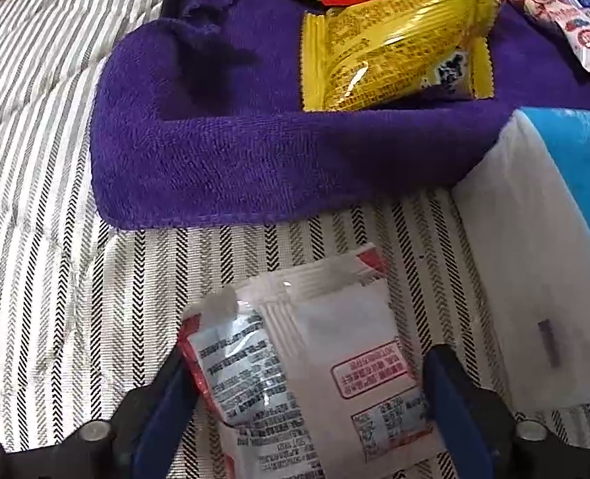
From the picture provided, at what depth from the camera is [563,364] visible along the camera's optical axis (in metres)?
0.090

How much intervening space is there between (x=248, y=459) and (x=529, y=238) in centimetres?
9.9

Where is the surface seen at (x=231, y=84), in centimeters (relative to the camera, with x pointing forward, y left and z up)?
(16.2, 2.7, 6.6)

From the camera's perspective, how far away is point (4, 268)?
0.432 ft

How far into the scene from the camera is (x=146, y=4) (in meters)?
0.203

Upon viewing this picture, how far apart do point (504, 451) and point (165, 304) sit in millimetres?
108

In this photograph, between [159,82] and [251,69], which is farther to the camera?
[251,69]

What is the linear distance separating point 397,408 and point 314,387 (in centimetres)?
2.4

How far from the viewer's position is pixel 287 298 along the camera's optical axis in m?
0.108

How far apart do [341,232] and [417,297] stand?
0.114 ft

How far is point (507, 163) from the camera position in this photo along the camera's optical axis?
0.110 meters

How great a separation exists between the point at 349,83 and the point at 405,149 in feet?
0.110

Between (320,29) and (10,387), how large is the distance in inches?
7.36

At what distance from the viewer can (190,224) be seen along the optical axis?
0.139 m

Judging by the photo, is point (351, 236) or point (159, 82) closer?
point (159, 82)

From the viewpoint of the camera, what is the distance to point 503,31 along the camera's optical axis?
196 mm

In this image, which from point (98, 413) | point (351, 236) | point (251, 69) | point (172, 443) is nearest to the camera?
point (172, 443)

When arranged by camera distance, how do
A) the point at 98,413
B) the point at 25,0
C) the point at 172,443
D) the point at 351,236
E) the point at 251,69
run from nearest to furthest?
the point at 172,443 < the point at 98,413 < the point at 351,236 < the point at 251,69 < the point at 25,0

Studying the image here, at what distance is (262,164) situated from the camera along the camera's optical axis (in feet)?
0.394

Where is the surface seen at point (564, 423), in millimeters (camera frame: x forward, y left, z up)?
(111, -97, -67)

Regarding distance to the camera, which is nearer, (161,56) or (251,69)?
(161,56)

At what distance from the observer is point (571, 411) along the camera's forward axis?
114 mm

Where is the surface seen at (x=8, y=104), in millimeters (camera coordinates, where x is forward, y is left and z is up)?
(169, 155, 73)
